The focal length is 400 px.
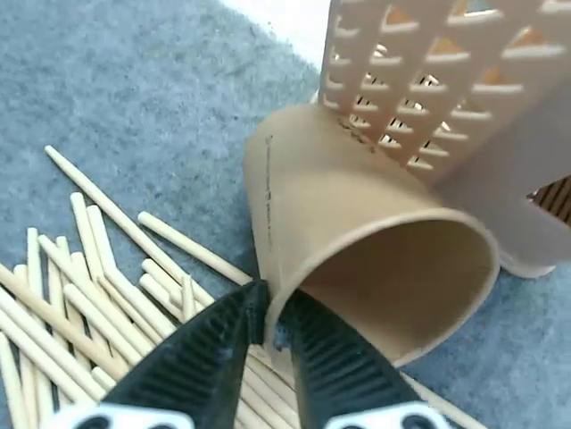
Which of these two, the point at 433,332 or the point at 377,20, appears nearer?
the point at 377,20

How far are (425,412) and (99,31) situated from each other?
0.760 ft

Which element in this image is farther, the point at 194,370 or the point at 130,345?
the point at 130,345

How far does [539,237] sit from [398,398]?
0.115 meters

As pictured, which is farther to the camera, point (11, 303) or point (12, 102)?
point (12, 102)

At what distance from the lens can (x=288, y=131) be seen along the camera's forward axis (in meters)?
0.149

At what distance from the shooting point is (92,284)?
0.582 ft

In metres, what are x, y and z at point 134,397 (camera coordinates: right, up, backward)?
(-0.032, -0.036, -0.080)

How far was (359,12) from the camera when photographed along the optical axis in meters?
0.117

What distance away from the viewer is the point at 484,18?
9.3cm

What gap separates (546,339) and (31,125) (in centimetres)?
27.0

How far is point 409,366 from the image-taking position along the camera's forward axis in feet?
0.602

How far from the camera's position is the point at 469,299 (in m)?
0.133

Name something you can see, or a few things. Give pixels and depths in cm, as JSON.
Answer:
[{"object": "tan paper cup", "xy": [357, 233], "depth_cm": 10.0}]

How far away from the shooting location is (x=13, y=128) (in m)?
0.200

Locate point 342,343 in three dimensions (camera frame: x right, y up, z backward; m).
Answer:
(0.011, -0.032, -0.099)

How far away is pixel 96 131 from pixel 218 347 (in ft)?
0.495

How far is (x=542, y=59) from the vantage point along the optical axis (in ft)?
0.304
